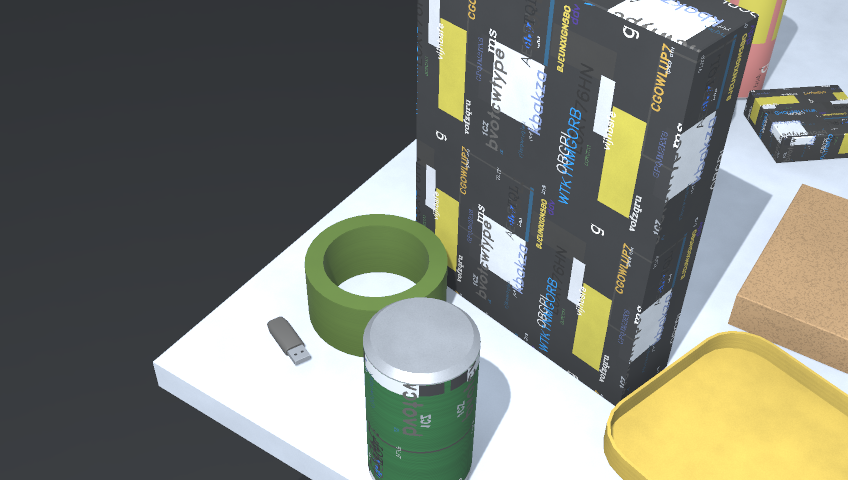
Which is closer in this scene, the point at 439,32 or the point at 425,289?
the point at 439,32

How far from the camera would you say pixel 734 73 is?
0.525m

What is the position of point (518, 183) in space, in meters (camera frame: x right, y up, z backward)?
(0.061, 0.036, -0.630)

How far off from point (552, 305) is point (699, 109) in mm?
195

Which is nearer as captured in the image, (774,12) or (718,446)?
(718,446)

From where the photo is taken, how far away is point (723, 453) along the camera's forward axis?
633 millimetres

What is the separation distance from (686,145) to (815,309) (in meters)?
0.238

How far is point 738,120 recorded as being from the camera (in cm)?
92.5

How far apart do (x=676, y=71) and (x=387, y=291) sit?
31.9cm

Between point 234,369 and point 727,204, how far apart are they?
0.433m

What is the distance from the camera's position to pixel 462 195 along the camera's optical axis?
26.82 inches

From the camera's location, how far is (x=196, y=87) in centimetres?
216.2

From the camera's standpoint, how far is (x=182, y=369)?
2.249ft

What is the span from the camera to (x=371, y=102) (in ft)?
6.974

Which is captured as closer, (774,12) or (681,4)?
(681,4)

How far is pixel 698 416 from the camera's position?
25.82 inches

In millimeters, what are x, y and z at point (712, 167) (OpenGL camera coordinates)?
(167, 42, -568)
